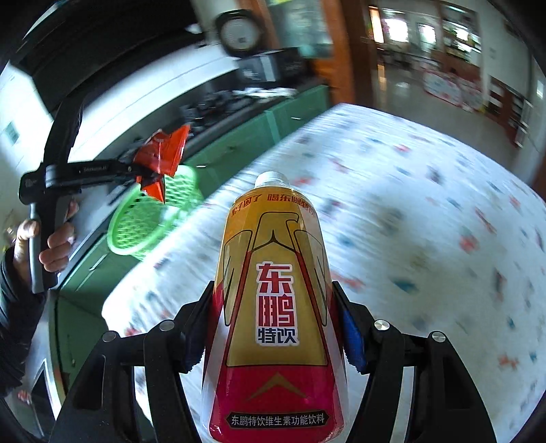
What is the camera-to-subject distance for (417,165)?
306 millimetres

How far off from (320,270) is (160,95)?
120.8 cm

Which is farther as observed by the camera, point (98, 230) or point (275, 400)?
point (98, 230)

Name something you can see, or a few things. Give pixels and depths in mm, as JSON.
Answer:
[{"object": "yellow drink bottle", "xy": [273, 296], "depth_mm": 84}]

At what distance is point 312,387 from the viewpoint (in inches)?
2.34

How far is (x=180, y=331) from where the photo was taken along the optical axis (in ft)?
0.233

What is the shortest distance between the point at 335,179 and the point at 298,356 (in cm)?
31.2

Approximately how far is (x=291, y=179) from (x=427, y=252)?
9.77 inches

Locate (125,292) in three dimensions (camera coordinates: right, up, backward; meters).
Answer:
(-0.268, -0.110, -0.304)

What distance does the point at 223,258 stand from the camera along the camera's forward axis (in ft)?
0.345

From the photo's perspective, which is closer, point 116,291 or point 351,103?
point 116,291

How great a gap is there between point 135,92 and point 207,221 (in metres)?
0.980

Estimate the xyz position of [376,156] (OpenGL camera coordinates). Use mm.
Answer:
(195, 142, -343)

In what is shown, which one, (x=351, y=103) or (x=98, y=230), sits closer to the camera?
(x=98, y=230)

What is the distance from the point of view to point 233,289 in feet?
0.291

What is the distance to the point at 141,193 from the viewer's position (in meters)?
0.506

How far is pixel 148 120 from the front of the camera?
0.854 m

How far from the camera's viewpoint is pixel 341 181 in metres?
0.325
